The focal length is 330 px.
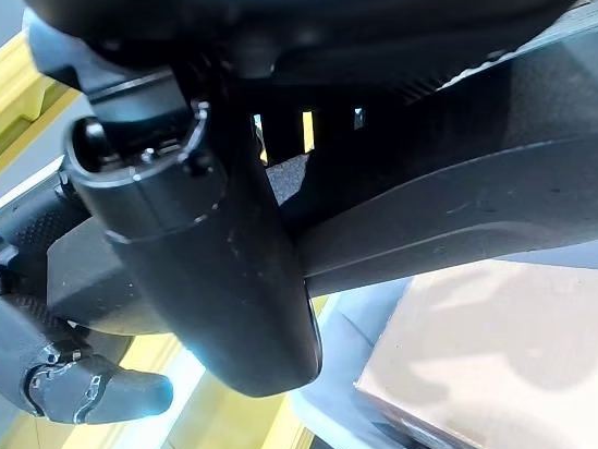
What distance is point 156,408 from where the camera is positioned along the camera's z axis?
137 millimetres

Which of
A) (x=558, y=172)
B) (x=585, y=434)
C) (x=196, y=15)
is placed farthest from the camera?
(x=585, y=434)

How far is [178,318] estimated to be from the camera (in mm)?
68

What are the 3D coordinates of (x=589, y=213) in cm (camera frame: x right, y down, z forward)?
(7.0, -0.3, 7.9)

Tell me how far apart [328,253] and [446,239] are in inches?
1.09

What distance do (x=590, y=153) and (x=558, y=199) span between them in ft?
0.043

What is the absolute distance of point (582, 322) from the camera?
1.225 ft

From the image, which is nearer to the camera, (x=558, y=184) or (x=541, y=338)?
(x=558, y=184)

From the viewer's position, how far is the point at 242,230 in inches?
2.39

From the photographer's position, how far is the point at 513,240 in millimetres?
81

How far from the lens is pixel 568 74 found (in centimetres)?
6.4

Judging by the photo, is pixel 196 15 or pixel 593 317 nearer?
pixel 196 15

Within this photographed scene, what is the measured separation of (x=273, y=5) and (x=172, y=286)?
0.049 metres

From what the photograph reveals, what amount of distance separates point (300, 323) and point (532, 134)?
0.206 feet

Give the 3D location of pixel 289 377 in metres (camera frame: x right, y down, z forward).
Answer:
(-0.003, 0.040, 0.086)

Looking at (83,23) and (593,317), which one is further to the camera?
(593,317)

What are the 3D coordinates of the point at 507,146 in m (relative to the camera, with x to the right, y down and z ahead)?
(0.041, -0.015, 0.066)

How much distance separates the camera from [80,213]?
15.6 cm

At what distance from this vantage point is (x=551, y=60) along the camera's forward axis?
2.60 inches

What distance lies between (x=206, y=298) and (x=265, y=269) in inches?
0.51

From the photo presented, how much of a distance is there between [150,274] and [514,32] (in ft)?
0.238

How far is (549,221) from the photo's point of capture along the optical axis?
3.11 inches

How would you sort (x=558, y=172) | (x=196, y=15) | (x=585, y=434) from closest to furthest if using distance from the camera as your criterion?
(x=196, y=15) < (x=558, y=172) < (x=585, y=434)
